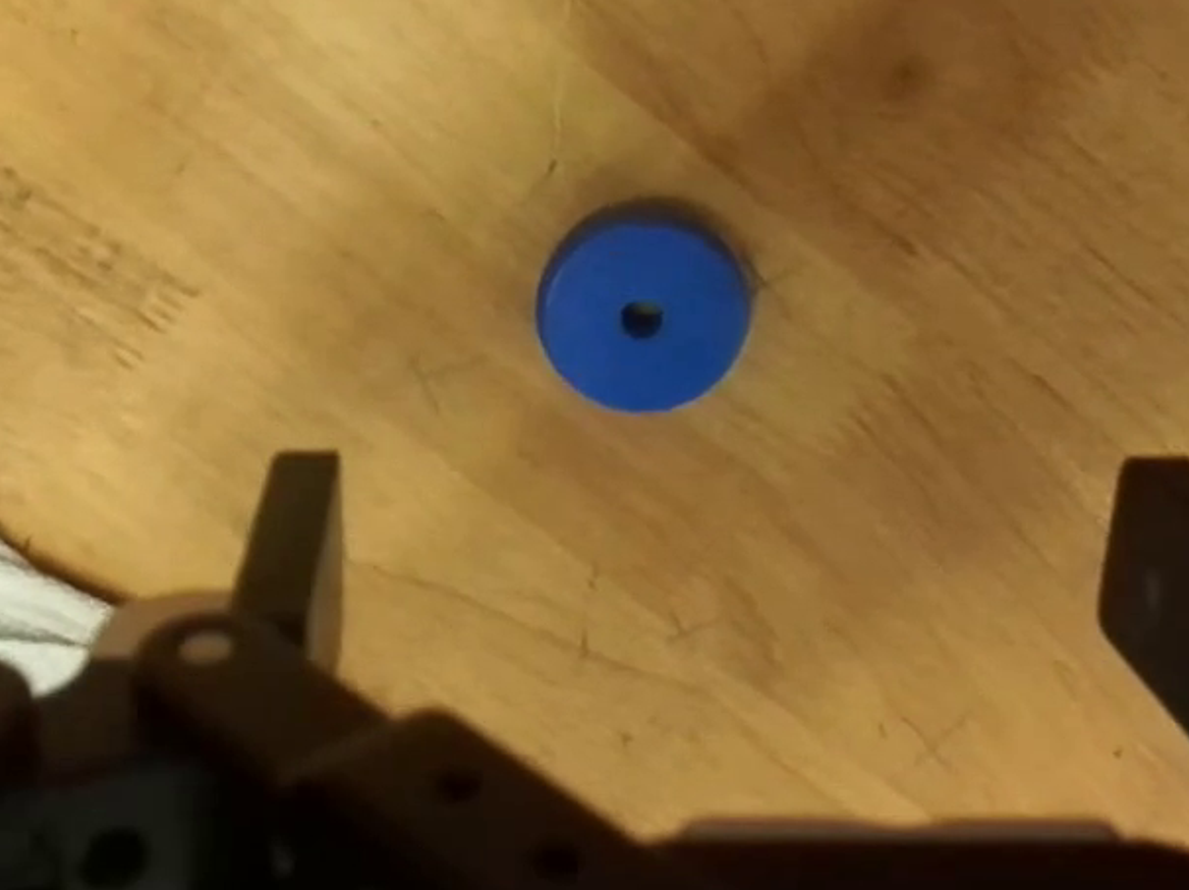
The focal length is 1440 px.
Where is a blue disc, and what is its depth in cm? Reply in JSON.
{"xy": [649, 281], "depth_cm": 25.3}
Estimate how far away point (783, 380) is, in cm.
26.9
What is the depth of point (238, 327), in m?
0.272
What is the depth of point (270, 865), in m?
0.099
